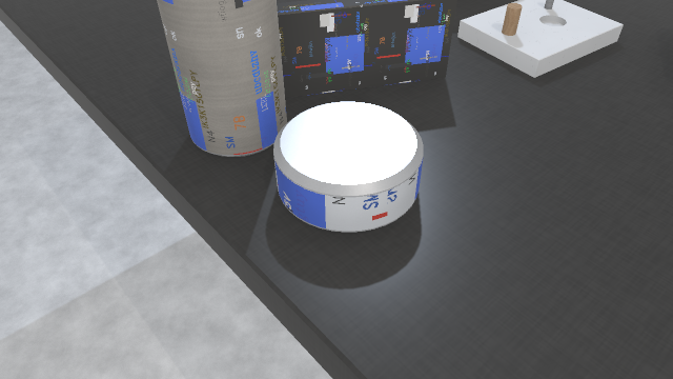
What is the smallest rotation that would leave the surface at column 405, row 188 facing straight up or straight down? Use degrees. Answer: 90°
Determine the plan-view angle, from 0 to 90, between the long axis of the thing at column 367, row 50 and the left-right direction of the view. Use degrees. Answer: 13°
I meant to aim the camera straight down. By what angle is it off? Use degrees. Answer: 48°
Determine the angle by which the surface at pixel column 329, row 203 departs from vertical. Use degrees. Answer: 0°
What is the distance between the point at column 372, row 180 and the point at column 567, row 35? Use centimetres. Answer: 26.3 centimeters
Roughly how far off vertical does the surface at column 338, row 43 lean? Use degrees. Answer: 0°
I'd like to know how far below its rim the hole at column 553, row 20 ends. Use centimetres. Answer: 0.5 centimeters
